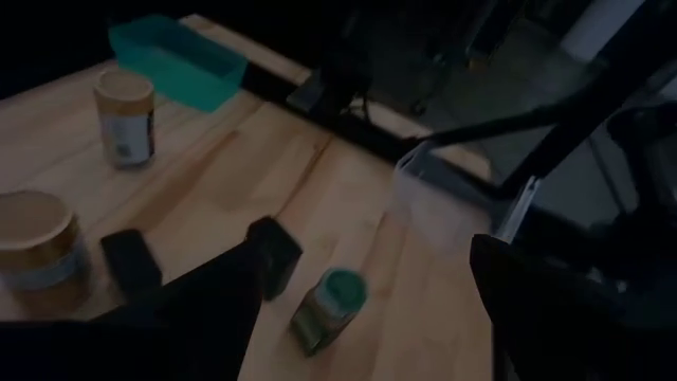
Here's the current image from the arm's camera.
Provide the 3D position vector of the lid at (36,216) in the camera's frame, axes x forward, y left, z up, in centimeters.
(25.5, 22.9, -1.7)
